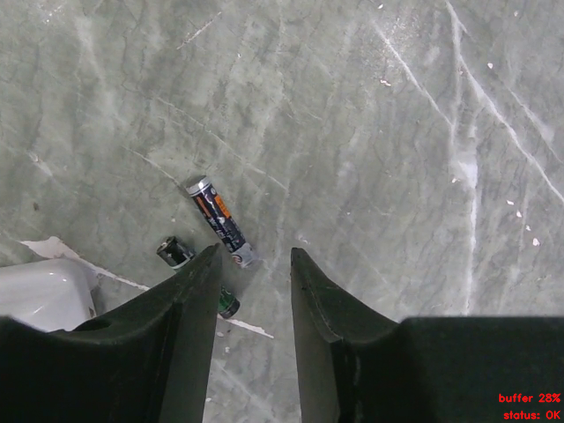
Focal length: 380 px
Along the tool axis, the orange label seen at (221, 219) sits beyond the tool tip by 1.4 cm.
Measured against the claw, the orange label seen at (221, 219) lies left.
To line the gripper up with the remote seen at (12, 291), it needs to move 9.0 cm left.
